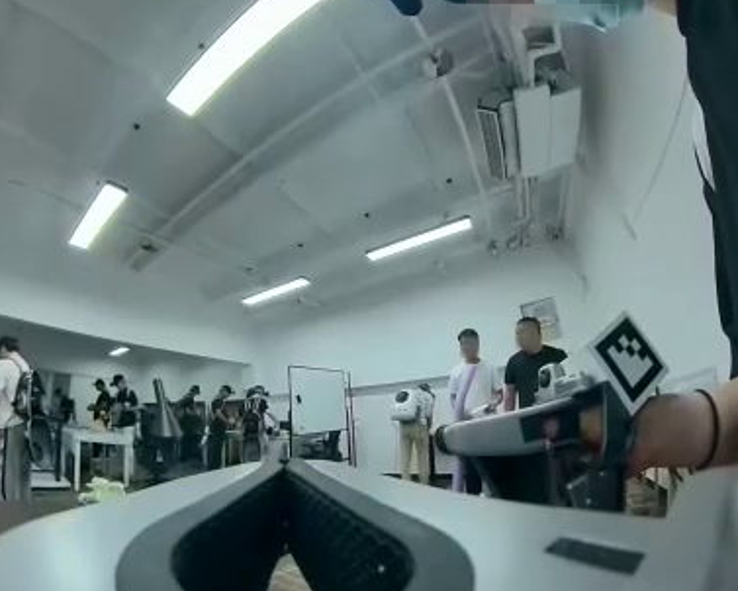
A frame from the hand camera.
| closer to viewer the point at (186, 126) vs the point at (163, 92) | point at (163, 92) |
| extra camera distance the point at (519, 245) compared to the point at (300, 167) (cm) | 138 |
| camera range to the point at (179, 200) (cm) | 302 |
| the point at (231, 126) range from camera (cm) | 238 |
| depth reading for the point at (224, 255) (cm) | 408 |
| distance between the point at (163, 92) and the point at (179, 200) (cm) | 142 |
